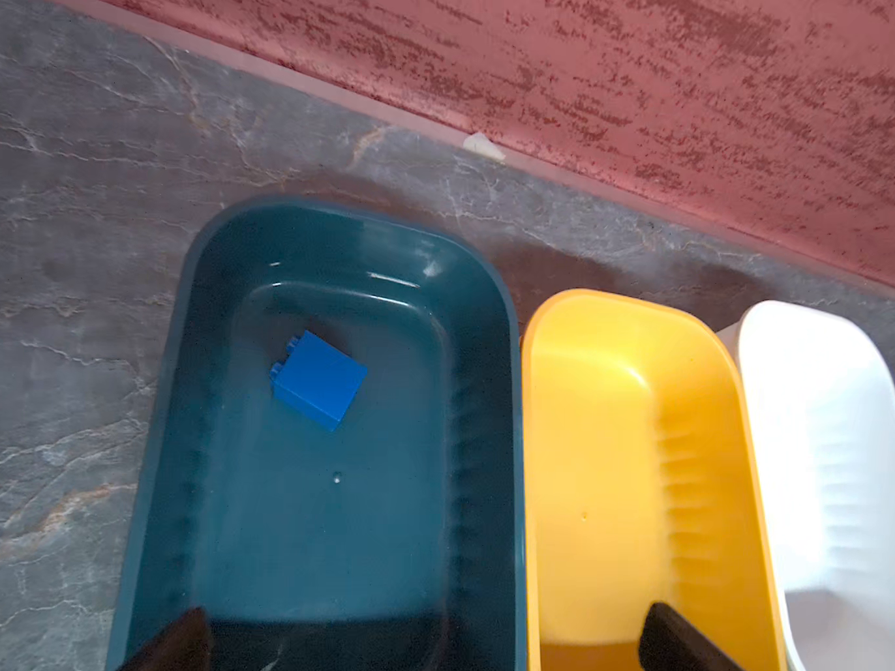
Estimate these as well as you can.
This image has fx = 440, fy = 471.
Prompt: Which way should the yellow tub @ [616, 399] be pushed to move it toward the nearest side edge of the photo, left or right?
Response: right

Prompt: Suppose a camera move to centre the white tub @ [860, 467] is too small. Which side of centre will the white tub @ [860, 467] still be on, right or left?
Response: right

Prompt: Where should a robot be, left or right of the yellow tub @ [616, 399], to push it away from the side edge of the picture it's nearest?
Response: right

